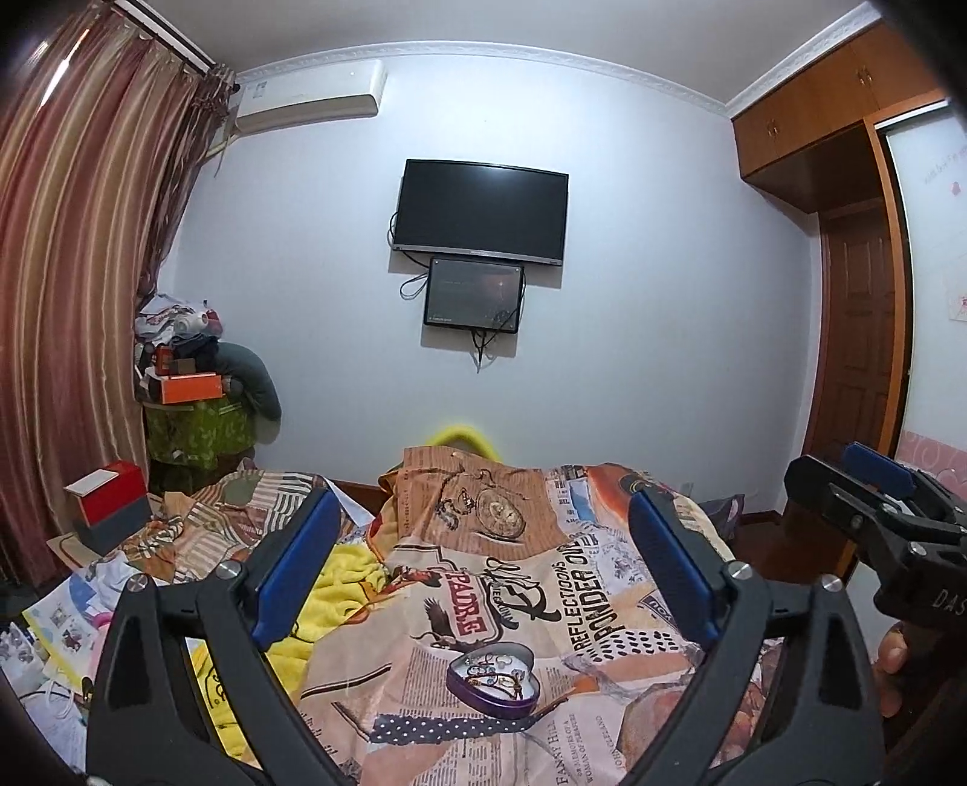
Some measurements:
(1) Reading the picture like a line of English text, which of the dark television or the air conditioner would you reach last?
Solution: The dark television
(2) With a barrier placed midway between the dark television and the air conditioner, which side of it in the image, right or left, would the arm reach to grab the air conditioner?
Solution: Left
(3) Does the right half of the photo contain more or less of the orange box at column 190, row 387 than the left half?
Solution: Less
